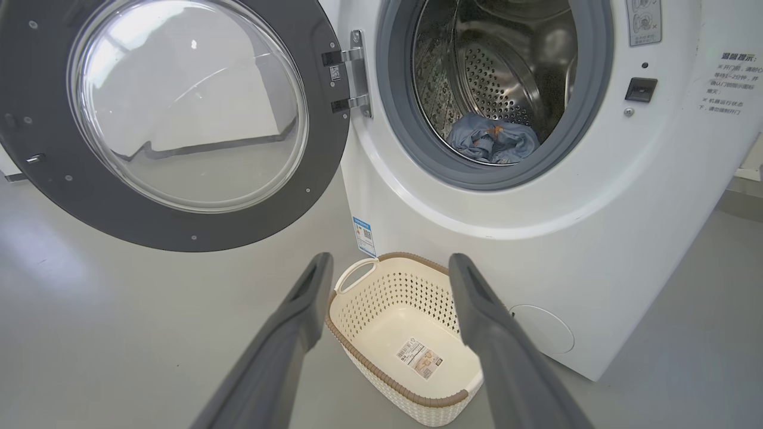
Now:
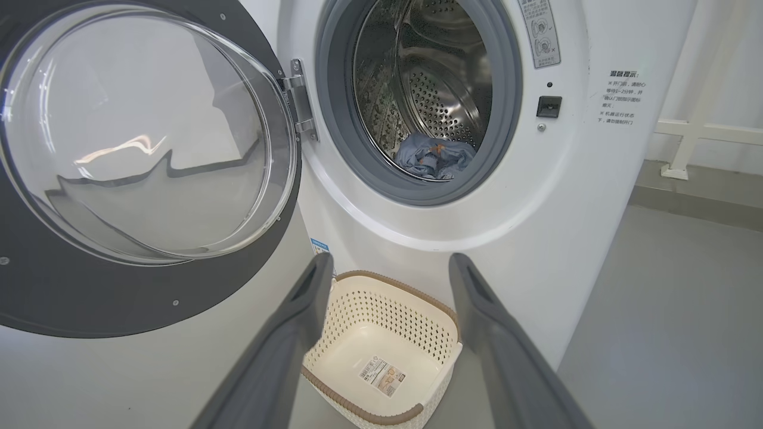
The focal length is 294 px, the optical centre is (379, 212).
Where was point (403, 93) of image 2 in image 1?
[456, 70]
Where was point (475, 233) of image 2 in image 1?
[535, 223]
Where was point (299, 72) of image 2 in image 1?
[359, 45]
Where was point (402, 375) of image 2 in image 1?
[439, 359]
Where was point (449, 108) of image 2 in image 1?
[506, 89]
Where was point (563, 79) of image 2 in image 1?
[661, 60]
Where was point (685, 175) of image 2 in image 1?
[758, 176]
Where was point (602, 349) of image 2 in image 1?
[652, 353]
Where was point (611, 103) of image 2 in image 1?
[717, 89]
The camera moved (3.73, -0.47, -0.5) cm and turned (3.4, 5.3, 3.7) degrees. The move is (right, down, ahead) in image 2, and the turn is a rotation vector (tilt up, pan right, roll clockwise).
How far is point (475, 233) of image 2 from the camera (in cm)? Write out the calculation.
In image 1: (535, 223)
Lens distortion: small
Without the rotation = (535, 223) rotated by (-3.4, -5.3, -3.7) degrees = (503, 231)
Disparity in x = 503 − 475 = 28 px
Pixels from centre = 503 − 379 = 124 px
Depth = (focal length × move right − pixels from centre × move ahead) ÷ disparity = (294 × 3.73 − 124 × (-0.5)) ÷ 28 = (1096.62 − (-62)) ÷ 28 = 1158.62 ÷ 28 = 41.4 cm
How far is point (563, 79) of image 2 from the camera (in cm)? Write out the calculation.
In image 1: (661, 60)
Lens distortion: too large to triangulate
Depth by eye ≈ 27.2 cm
